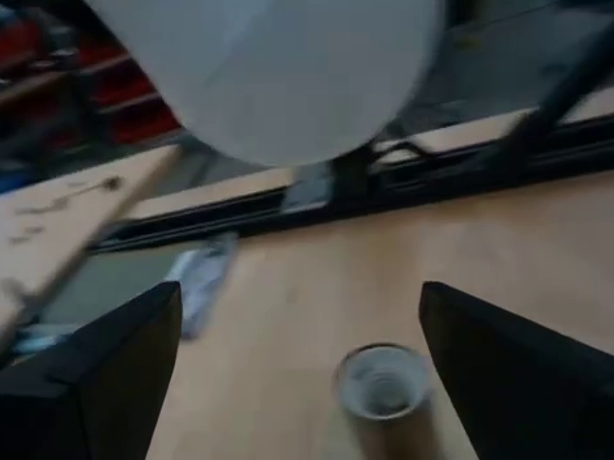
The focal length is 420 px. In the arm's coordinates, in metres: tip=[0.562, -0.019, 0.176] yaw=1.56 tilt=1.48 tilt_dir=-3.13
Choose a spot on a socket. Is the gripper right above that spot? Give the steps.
Socket: pixel (382, 379)
Spot straight below the gripper: below the picture
Offset right in the picture ~ 0.015 m
Offset up in the picture ~ 0.054 m
Picture right, in the arm's axes = (cos(yaw), sin(yaw)) = (cos(1.56), sin(1.56)) = (0.011, 1.000)
Picture up, in the arm's axes = (-sin(yaw), cos(yaw)) = (-1.000, 0.011)
Move = offset right * picture right + offset up * picture up = 0.015 * (0.011, 1.000) + 0.054 * (-1.000, 0.011) = (-0.054, 0.016) m
Goal = tip + move = (0.562, -0.019) + (-0.054, 0.016) = (0.508, -0.003) m
Length of the move = sqrt((-0.054)**2 + 0.016**2) = 0.056 m
Lined up (within 0.02 m)? 0.056 >= 0.02, so no
